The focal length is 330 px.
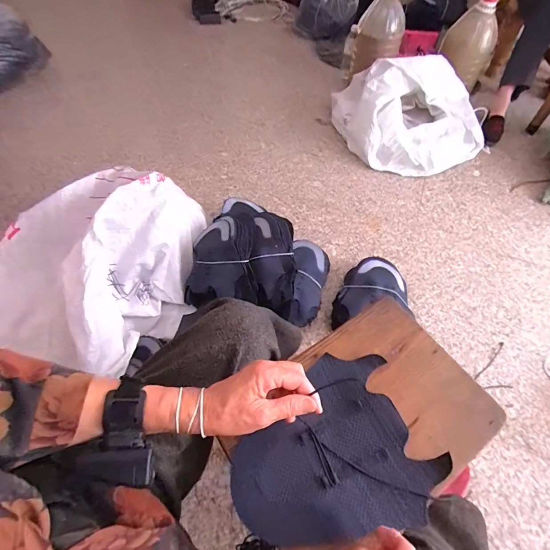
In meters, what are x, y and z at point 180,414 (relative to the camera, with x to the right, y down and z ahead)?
(-0.091, 0.133, 0.321)

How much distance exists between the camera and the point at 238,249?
2.899 feet

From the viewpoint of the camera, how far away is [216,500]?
2.403ft

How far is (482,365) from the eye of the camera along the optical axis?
90.5 cm

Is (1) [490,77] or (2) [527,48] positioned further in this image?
(1) [490,77]

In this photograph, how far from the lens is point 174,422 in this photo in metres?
0.322

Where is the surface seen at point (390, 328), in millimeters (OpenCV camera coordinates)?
(176, 81, 508)

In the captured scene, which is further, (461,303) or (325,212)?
(325,212)

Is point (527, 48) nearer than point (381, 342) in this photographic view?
No

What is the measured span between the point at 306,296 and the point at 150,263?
421 mm

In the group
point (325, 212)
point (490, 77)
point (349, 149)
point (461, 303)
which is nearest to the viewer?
point (461, 303)

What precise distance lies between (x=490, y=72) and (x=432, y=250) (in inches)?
44.45

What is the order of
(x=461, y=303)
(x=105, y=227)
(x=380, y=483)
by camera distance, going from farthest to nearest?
1. (x=461, y=303)
2. (x=105, y=227)
3. (x=380, y=483)

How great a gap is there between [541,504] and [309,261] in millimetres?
759

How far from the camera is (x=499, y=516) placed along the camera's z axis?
72.2 cm

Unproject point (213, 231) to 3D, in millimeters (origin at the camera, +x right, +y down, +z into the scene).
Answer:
(-170, -121, 926)

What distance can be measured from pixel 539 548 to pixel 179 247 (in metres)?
1.052

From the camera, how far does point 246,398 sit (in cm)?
32.8

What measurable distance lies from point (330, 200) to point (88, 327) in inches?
33.42

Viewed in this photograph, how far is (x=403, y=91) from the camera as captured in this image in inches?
50.01

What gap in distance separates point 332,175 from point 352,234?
0.906 feet

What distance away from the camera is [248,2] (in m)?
1.815

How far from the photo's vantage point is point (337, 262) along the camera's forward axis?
1064 mm
